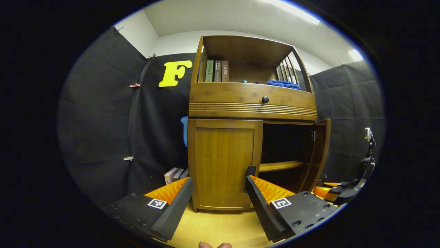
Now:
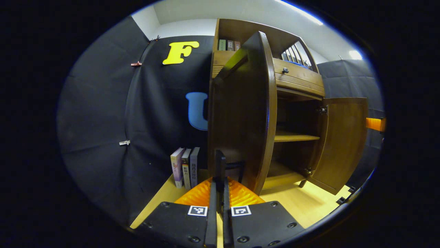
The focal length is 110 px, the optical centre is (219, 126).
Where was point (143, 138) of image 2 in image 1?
[144, 155]
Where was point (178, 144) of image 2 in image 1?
[175, 163]
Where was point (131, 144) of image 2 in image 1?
[134, 159]
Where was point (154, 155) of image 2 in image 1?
[154, 170]
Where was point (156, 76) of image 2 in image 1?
[153, 98]
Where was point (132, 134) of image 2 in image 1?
[135, 151]
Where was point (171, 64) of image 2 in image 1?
[166, 86]
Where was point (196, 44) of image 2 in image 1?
[190, 64]
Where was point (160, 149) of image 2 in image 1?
[160, 165]
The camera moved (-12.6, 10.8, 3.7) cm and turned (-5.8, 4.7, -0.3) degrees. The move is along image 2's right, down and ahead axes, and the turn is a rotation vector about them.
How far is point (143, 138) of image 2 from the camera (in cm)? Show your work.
In image 1: (144, 155)
Lens distortion: too large to triangulate
Depth ≈ 73.0 cm
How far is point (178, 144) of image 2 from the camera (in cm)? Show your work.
In image 1: (175, 163)
Lens distortion: too large to triangulate
Depth ≈ 81.1 cm
